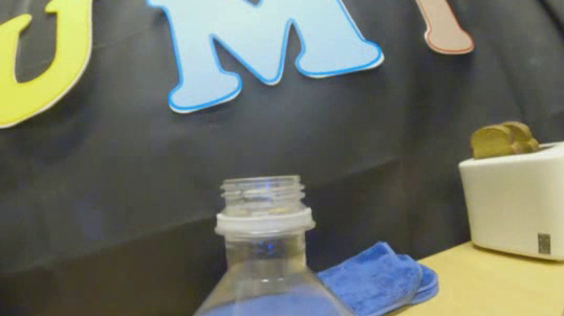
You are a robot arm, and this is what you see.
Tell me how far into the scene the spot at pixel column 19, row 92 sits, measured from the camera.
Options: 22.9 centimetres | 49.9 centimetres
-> 49.9 centimetres
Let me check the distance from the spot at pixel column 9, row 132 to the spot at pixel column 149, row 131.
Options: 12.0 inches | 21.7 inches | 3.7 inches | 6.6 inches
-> 12.0 inches
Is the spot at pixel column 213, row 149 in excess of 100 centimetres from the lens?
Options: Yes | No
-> No
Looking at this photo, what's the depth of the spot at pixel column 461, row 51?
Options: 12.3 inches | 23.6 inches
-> 23.6 inches
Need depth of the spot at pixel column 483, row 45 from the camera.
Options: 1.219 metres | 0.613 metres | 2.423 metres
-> 0.613 metres
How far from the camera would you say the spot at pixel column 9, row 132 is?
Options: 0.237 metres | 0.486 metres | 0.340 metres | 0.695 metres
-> 0.486 metres
